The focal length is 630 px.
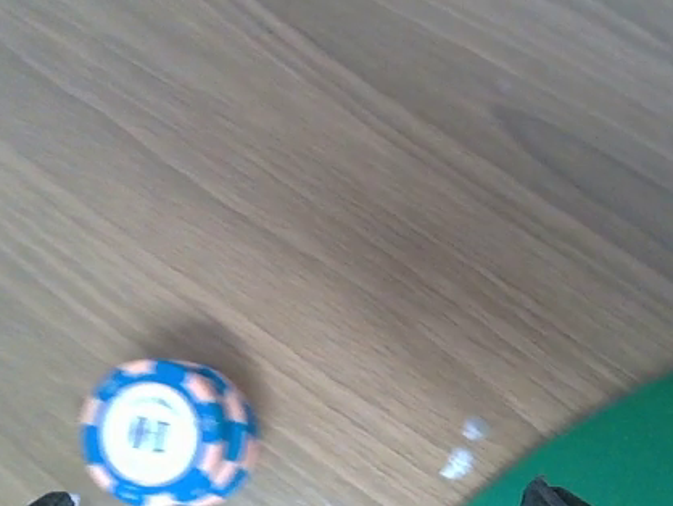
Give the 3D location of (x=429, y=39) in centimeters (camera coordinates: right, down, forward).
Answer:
(2.7, -6.3, 19.6)

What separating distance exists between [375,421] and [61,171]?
128mm

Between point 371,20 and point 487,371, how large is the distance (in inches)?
4.37

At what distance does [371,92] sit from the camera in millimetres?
196

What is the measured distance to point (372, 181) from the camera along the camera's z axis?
7.51 inches

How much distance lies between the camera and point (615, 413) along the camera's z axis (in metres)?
0.169

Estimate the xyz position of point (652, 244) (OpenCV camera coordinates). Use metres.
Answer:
(0.087, -0.002, 0.178)

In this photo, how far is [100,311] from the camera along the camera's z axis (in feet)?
0.636

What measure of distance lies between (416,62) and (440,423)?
0.107 meters

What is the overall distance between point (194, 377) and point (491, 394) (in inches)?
3.25

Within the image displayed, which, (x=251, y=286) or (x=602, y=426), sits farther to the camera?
(x=251, y=286)

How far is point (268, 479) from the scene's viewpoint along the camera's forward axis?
178mm

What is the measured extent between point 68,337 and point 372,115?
11.7 centimetres

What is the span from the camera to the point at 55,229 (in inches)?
7.91

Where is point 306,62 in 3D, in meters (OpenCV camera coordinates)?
(-0.009, -0.059, 0.200)

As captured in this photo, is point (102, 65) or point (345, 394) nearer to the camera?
point (345, 394)

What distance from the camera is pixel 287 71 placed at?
0.200 metres

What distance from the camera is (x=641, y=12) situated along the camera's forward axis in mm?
190

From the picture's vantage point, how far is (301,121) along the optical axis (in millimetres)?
197

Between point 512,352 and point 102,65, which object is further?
point 102,65

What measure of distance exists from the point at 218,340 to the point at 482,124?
101 mm
